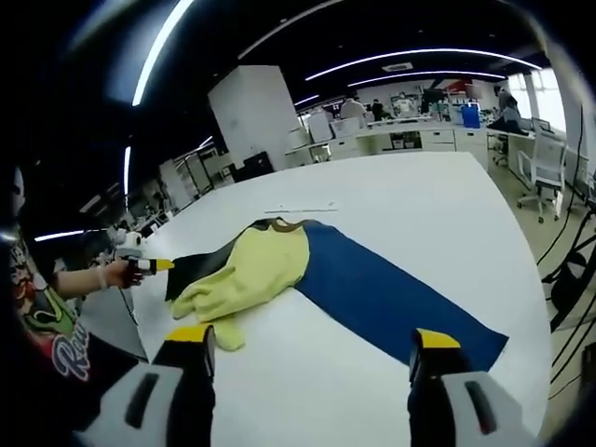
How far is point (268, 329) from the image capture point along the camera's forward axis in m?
0.256

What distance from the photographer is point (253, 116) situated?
8.224 ft

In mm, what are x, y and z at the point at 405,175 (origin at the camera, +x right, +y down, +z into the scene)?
(321, -209, 579)

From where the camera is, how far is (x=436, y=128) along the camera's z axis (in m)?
1.531

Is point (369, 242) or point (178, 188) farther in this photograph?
point (178, 188)

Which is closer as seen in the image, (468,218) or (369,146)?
(468,218)

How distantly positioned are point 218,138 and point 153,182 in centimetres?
319.7

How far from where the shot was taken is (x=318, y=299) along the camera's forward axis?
0.272m

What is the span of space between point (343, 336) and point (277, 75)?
392.5 cm

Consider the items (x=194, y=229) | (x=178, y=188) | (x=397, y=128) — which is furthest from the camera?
(x=178, y=188)

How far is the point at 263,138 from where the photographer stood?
2.665 metres

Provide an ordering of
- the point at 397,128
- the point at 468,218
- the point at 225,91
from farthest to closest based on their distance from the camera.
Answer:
the point at 225,91, the point at 397,128, the point at 468,218

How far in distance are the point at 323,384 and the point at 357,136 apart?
2.380m

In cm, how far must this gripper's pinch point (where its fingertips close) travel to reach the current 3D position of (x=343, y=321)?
11.9

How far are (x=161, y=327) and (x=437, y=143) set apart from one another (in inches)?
94.57

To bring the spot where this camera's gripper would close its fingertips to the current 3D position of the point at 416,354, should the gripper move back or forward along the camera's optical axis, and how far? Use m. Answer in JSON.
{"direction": "back", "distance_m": 0.051}

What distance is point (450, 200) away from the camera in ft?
1.227

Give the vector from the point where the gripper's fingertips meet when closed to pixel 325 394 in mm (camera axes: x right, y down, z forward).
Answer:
(5, 108, 29)

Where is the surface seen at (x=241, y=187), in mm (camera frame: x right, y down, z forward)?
(-496, -368, 1345)

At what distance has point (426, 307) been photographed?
0.660ft

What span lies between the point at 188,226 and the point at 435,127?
8.225 feet

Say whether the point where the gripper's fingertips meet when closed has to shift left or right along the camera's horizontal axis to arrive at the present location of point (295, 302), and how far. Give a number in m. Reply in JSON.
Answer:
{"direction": "left", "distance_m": 0.032}

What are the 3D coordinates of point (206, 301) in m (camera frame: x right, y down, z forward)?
(-0.188, 0.115, 0.309)

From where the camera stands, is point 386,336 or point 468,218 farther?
point 468,218

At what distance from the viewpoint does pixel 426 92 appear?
3434mm

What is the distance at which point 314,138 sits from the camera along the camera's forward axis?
7.778 feet

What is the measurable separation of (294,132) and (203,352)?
2.814 m
